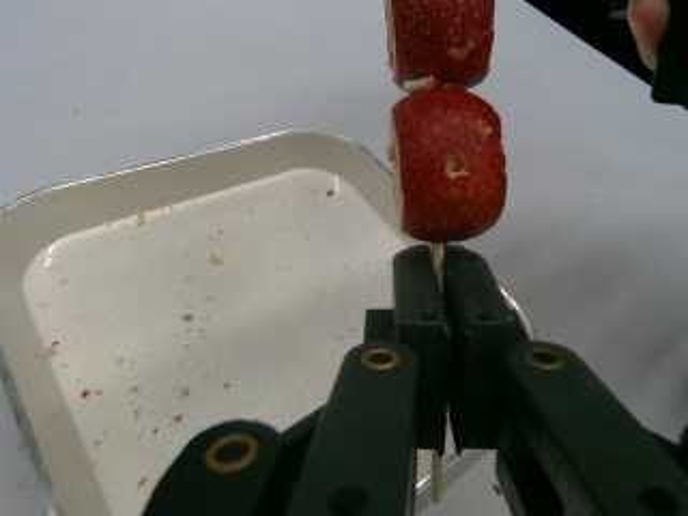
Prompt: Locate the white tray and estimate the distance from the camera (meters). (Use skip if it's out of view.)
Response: 198,323, 0.164 m

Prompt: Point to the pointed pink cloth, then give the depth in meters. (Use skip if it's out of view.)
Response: skip

